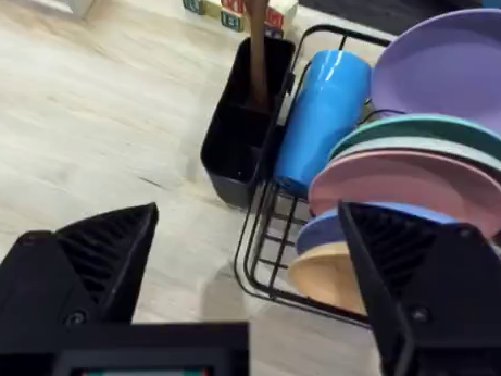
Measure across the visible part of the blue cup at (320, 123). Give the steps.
Actual span ≈ 15.9 cm
Edges: (292, 192), (350, 53)
Span in the image = √((350 - 292)² + (192 - 53)²) = 151 px
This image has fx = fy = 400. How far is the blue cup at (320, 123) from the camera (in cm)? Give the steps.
Distance from the camera = focal length · actual span / span in the image = 400 · 15.9 / 151 = 42.1 cm
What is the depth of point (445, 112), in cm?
45.2
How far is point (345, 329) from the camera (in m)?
0.426
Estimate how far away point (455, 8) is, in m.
1.557
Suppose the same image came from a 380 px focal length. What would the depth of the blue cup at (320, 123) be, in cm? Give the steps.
Distance from the camera = focal length · actual span / span in the image = 380 · 15.9 / 151 = 40.0 cm
